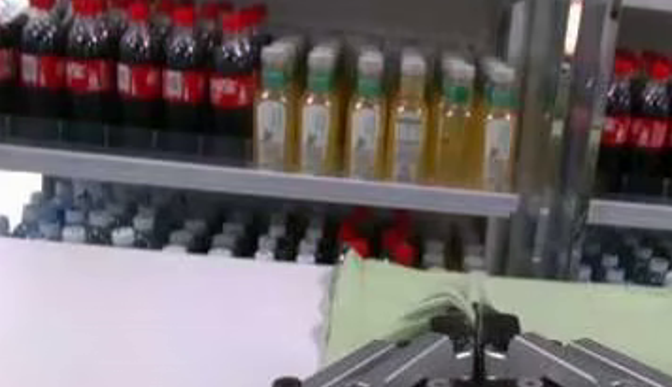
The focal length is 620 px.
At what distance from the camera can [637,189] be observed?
3.278 ft

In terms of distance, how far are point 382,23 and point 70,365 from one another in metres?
1.072

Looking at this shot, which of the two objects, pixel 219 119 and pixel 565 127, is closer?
pixel 565 127

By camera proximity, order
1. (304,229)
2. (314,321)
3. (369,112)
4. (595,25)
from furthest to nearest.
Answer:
1. (304,229)
2. (369,112)
3. (595,25)
4. (314,321)

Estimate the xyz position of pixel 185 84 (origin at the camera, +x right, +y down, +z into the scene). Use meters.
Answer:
(-0.226, -0.169, 1.001)

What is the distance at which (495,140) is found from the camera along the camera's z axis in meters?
0.982

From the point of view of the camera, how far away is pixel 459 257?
3.771 ft

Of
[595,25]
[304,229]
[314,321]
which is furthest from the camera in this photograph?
[304,229]

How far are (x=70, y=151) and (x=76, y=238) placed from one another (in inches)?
6.00

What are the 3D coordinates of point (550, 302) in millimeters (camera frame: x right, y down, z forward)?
(147, 75, 413)

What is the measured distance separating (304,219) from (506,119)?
1.554 feet

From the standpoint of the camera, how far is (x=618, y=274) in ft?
3.526

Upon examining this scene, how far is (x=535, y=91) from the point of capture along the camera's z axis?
0.942m

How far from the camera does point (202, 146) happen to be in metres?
1.032

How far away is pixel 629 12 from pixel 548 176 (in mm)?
561

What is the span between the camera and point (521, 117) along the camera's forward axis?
0.981 m

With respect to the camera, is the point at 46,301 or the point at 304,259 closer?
the point at 46,301

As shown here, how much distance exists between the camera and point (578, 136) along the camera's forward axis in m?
0.850

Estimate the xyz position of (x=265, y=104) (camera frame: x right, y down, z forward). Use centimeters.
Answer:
(-10.6, -13.9, 100.1)

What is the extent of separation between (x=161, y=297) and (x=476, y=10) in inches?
41.70

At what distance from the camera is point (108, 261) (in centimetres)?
45.4

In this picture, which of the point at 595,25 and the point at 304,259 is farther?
the point at 304,259

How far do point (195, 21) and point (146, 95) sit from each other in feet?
0.449
